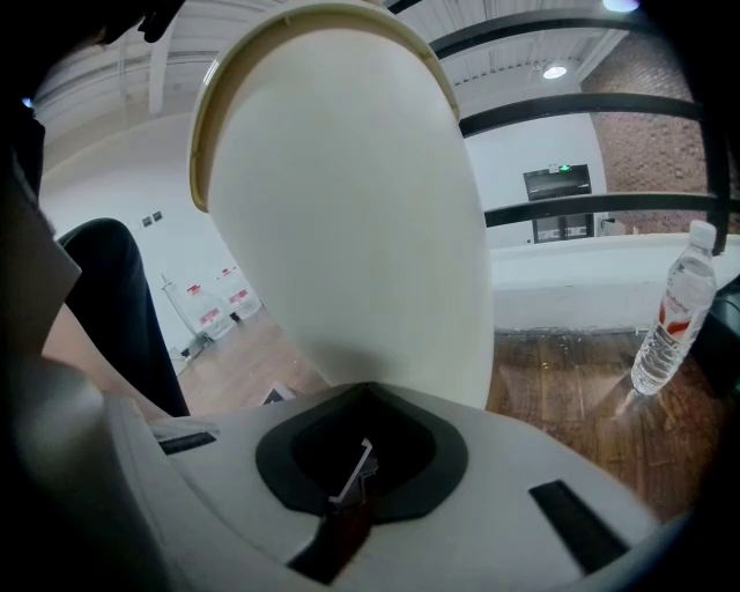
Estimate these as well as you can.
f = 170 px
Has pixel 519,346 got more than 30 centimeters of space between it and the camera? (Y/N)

Y.

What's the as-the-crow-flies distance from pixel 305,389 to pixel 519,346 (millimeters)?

648 millimeters.

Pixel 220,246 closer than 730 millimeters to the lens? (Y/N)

N.

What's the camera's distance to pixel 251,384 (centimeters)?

60.4 centimeters.

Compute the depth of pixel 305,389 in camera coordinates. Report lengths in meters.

0.499 meters.

